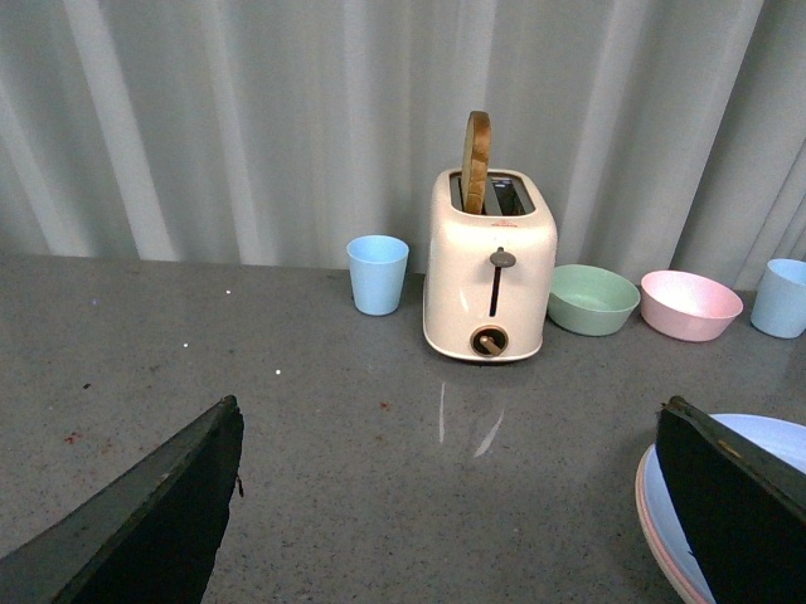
Does reaching the toaster mean moving the hand left or right? right
How far does the arm still need to advance before the fingertips are even with the toaster (centimetres)? 35.8
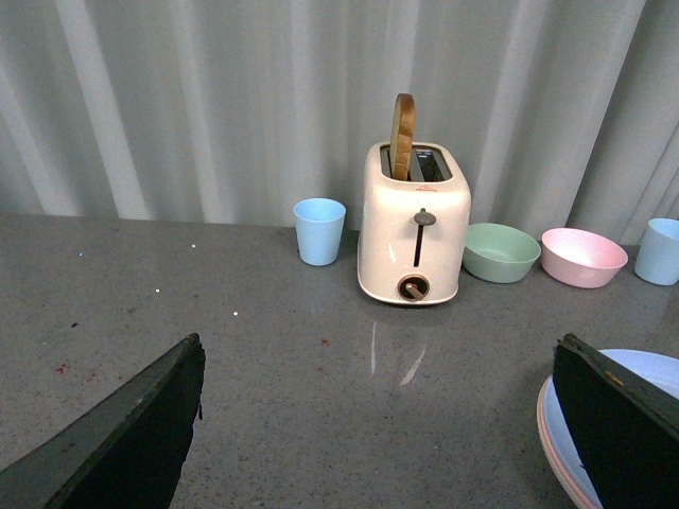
Does reaching the toaster mean moving the hand left or right? right
How far does the arm still need to advance before the fingertips are even with the toaster (centimetres)? 35.6
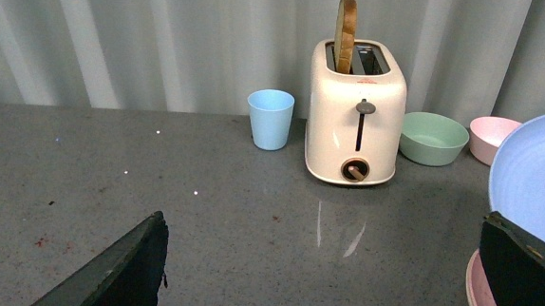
Does reaching the toaster mean moving the hand left or right? right
How far does the arm still need to advance before the fingertips are even with the toaster (centimetres)? 35.8
